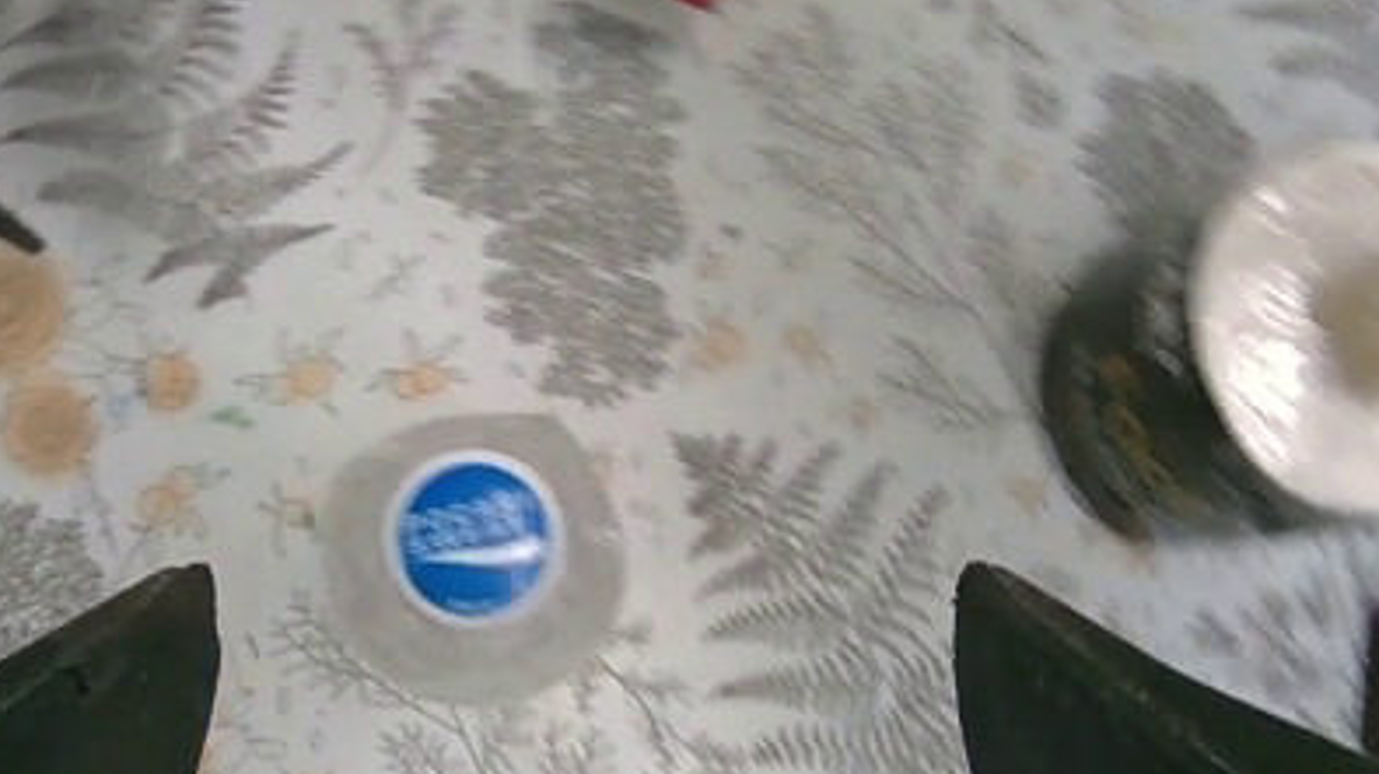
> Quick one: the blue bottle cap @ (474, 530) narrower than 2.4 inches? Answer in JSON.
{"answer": true}
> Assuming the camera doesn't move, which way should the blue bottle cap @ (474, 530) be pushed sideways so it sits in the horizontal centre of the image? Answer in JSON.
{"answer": "right"}
